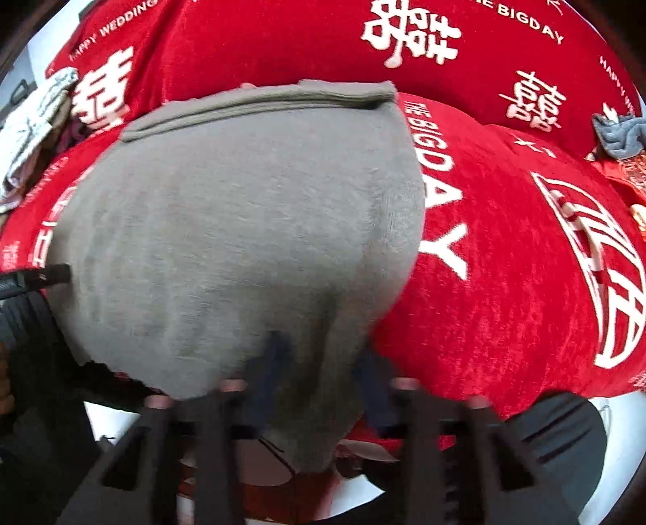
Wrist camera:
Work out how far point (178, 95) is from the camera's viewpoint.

approx. 0.428 metres

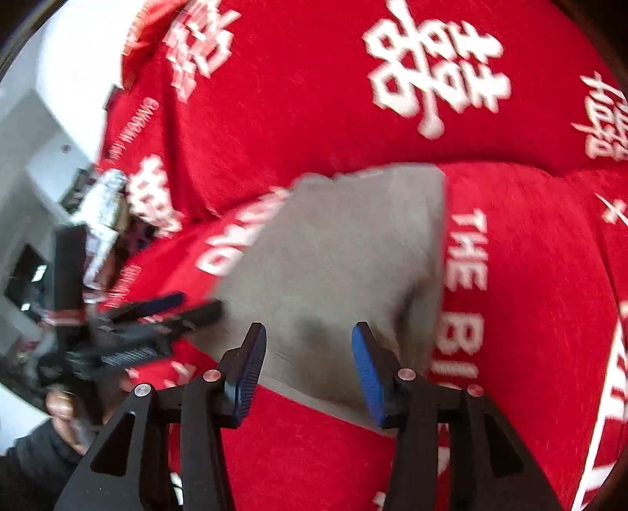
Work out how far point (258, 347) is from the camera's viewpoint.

approx. 0.105 metres

